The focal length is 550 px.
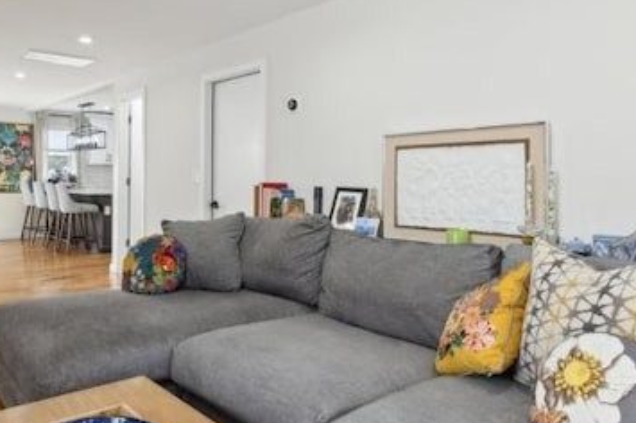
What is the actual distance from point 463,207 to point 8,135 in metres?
8.68

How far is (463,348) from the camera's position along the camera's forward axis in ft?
6.18

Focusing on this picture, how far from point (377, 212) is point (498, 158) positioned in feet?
2.68

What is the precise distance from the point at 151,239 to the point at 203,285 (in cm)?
39

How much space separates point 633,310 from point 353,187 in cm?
207

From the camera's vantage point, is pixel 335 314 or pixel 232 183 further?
pixel 232 183

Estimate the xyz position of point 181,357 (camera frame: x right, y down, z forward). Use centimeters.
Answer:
(-57, 60, 227)

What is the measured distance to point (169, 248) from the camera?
9.73 feet

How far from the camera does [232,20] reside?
399 cm

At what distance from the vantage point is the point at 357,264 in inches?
102

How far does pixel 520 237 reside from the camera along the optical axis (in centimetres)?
269

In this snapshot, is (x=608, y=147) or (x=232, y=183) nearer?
(x=608, y=147)

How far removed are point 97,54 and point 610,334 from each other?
4.85 meters

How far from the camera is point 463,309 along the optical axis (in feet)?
6.51

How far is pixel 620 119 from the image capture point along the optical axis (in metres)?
2.36

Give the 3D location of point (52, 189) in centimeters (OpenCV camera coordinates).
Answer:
(-404, -34, 793)

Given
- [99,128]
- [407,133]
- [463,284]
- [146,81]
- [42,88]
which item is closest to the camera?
[463,284]

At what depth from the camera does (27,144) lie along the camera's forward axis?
9.17 metres

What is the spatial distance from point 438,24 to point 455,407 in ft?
6.83

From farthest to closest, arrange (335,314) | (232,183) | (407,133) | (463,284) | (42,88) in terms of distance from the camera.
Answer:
(42,88), (232,183), (407,133), (335,314), (463,284)

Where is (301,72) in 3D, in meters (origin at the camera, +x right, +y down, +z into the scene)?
(-0.12, -0.99, 3.81)

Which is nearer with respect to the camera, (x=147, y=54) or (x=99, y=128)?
(x=147, y=54)

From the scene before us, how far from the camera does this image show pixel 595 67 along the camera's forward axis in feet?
7.92
